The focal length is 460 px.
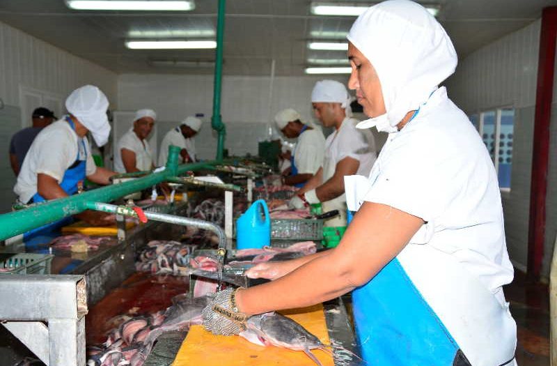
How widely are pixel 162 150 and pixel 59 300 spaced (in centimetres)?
893

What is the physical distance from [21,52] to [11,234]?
8628mm

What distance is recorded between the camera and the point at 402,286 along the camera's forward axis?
149cm

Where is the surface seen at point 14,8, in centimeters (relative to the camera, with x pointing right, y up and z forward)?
(-413, 273, 722)

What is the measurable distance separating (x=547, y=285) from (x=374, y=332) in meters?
6.39

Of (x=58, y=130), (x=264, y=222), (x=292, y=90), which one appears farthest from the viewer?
(x=292, y=90)

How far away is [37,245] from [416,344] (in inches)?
121

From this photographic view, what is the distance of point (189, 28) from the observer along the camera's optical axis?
27.1ft

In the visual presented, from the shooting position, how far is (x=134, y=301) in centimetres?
312

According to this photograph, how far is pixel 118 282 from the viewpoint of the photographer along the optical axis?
350cm

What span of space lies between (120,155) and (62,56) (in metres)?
4.35

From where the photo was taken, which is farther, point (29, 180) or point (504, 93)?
point (504, 93)

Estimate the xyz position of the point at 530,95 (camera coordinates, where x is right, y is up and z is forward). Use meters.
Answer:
(4.05, 1.40, 7.39)

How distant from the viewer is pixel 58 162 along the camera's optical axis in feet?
13.1

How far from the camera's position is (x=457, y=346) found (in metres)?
1.43

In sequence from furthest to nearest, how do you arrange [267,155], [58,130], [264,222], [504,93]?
1. [267,155]
2. [504,93]
3. [58,130]
4. [264,222]

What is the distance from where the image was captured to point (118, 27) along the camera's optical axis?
27.0ft

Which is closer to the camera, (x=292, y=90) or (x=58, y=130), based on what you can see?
(x=58, y=130)

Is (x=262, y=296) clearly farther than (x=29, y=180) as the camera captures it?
No

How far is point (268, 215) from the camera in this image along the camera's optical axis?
3123 mm

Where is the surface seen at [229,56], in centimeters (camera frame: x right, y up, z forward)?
(-115, 297, 1079)

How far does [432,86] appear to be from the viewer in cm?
147

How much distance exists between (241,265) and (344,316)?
575mm
